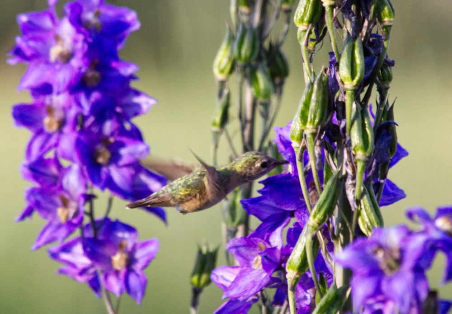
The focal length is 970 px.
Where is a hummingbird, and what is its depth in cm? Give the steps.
Location: (210, 184)
Opposite edges: (127, 207), (286, 161)
Apparent size = √((286 - 127)² + (207 - 161)²) = 166 px
Actual size ≈ 8.0 cm
Depth = focal length × actual size / apparent size = 970 × 8.0 / 166 = 46.7 cm
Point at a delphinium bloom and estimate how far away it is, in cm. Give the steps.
Location: (108, 258)
Opposite edges: (49, 250), (148, 263)
Apparent size = √((148 - 49)² + (263 - 250)²) = 100 px
Actual size ≈ 4.8 cm
Depth = focal length × actual size / apparent size = 970 × 4.8 / 100 = 46.6 cm
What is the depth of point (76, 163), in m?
0.45
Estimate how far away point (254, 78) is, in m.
0.50
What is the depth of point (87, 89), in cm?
45.2
